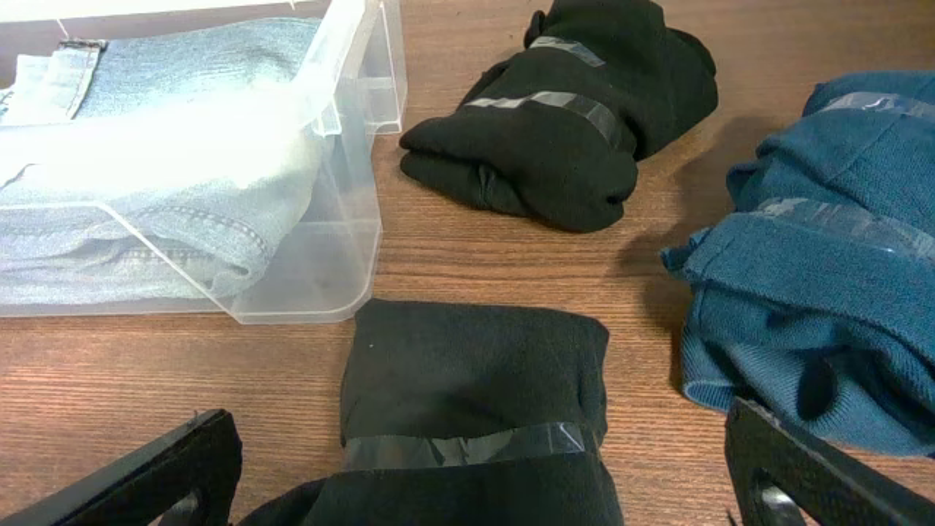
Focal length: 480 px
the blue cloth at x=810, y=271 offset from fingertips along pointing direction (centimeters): 9.7
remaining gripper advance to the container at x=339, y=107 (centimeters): 11.2
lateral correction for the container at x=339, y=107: left
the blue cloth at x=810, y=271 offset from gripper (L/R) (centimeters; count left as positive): -13.7
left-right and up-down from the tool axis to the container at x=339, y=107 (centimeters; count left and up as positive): 4.7, 5.0
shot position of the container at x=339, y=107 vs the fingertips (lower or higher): higher
